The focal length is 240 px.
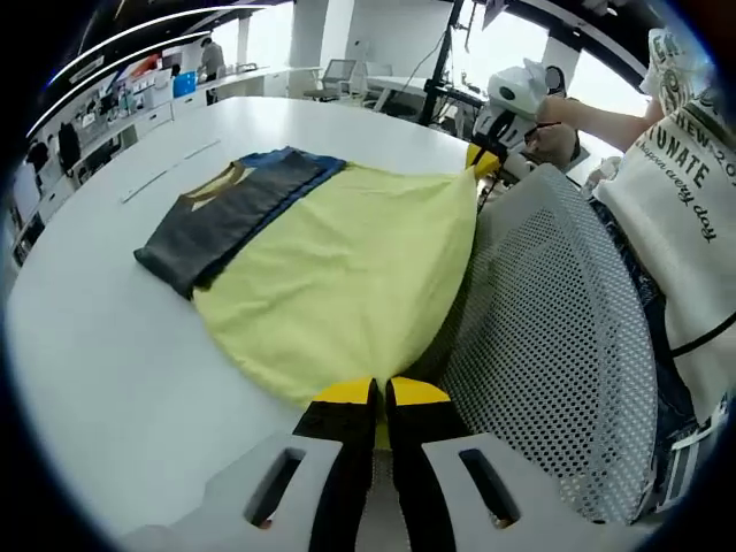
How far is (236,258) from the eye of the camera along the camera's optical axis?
0.777ft

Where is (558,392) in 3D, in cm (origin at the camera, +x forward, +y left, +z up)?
(9.2, -9.5, -6.3)

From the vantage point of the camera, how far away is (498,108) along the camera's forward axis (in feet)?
0.843

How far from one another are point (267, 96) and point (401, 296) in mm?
3272

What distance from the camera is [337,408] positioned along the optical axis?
0.083m

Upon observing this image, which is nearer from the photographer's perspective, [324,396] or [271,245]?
[324,396]

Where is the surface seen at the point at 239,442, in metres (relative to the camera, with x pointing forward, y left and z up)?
(0.132, 0.107, -0.130)

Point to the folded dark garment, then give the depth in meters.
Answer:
(224,213), 0.274 meters

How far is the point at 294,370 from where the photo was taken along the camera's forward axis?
17.6cm

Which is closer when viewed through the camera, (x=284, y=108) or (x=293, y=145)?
(x=293, y=145)

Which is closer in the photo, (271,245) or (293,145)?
(271,245)

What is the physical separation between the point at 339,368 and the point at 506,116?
0.376 meters

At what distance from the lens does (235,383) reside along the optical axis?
16.1 centimetres

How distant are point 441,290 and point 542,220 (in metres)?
0.116

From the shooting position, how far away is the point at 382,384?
0.382 ft

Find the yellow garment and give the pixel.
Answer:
(345,276)

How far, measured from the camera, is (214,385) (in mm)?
154

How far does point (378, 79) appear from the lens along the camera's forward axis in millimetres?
1725

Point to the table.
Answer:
(92, 345)

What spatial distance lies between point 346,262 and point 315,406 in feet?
0.600
